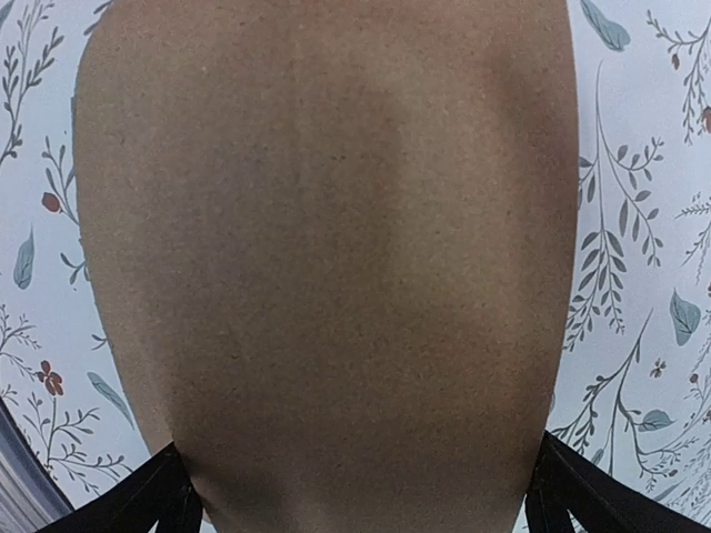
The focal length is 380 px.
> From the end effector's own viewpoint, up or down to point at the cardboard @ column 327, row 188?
up
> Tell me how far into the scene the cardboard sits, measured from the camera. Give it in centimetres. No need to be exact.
6
